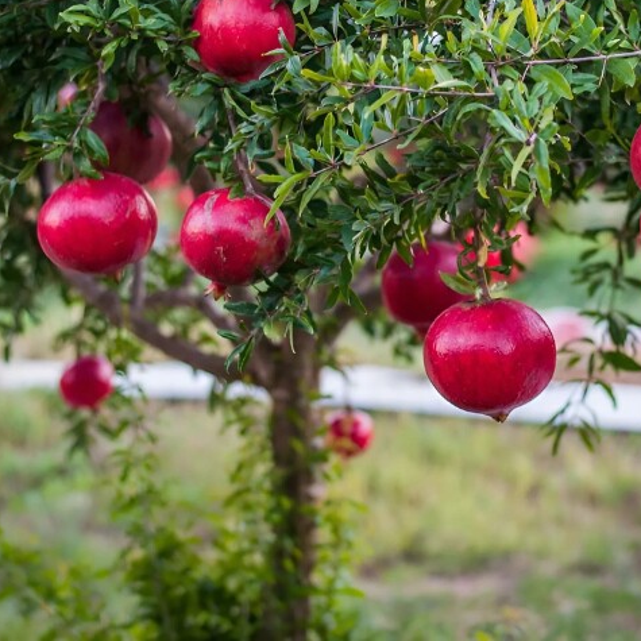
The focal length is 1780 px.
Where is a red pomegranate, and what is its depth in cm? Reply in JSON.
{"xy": [489, 356], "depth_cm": 121.2}
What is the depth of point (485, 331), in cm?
121.6
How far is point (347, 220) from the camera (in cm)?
121.4
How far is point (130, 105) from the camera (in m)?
1.449
